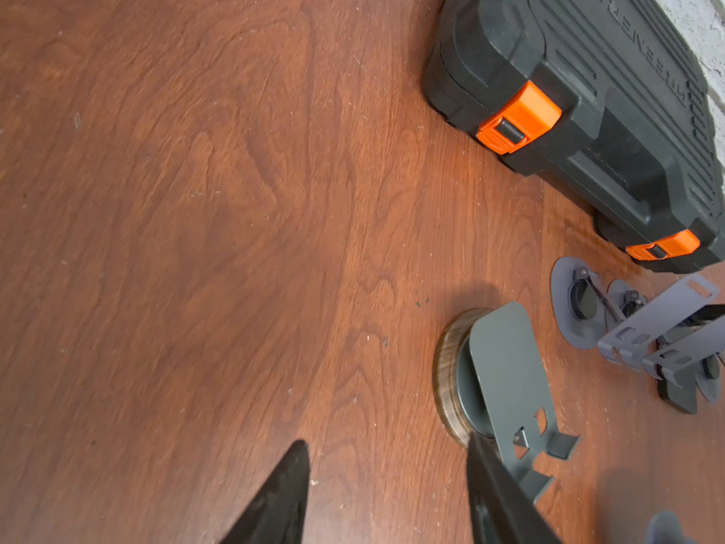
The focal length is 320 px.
<question>Looking at the wrist feed, should the fingers be moved up or down to point at the black tool case at (611, 93)? Return JSON.</question>
<answer>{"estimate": "up"}</answer>
<question>Test item: indicate whether the dark grey phone stand at (505, 372) is located left or right of the gripper. Return JSON.</question>
<answer>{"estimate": "right"}</answer>
<question>The black tool case at (611, 93), relative to the gripper: left side or right side? Return JSON.</question>
<answer>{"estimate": "right"}</answer>
<question>How far is the dark grey phone stand at (505, 372) beyond where the jaws currently end, along the gripper axis? Report lengths in cm. Return JSON.</question>
<answer>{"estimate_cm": 9.5}</answer>
<question>What's the camera depth reading for the black tool case at (611, 93)? Report lengths in cm. Return JSON.</question>
<answer>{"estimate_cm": 26.7}</answer>
